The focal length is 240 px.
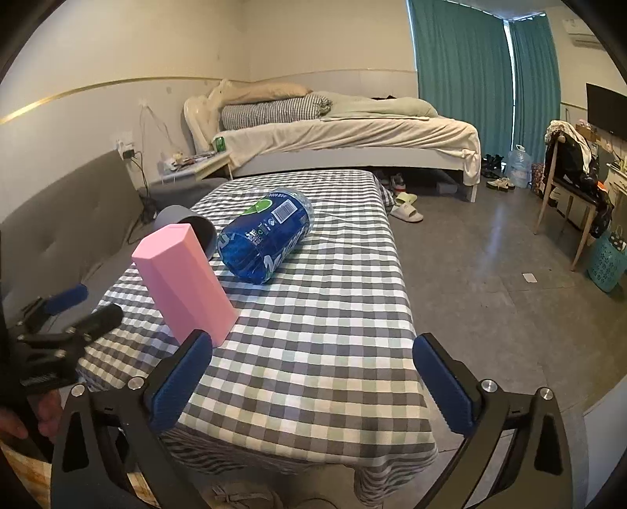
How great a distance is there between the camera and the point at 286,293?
23.1cm

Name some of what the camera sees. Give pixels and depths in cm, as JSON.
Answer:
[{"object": "large blue bottle", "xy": [266, 239], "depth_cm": 22.5}, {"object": "bed", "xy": [345, 137], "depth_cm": 144.5}, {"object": "checkered table", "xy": [325, 297], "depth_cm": 22.2}]

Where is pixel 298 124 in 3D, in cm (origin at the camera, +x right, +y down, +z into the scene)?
(-10.0, -95.6, 147.4)

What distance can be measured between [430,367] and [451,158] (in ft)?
5.691

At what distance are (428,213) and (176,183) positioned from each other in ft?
4.879

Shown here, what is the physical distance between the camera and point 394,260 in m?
0.257

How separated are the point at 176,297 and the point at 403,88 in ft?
10.753

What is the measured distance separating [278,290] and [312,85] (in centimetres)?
311.1

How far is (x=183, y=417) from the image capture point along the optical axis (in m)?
0.131

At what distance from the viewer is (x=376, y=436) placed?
11.7cm

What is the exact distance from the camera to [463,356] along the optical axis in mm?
625

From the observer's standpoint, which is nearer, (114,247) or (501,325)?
(501,325)

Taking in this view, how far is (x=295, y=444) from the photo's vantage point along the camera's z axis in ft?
0.387

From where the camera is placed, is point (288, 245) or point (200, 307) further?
point (288, 245)

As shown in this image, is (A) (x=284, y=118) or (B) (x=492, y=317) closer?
(B) (x=492, y=317)

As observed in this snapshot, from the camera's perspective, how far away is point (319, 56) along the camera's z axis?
85.26 inches

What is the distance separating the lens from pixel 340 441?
0.117m

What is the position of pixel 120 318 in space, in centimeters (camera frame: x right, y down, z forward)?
(-14.4, 4.1, 13.5)
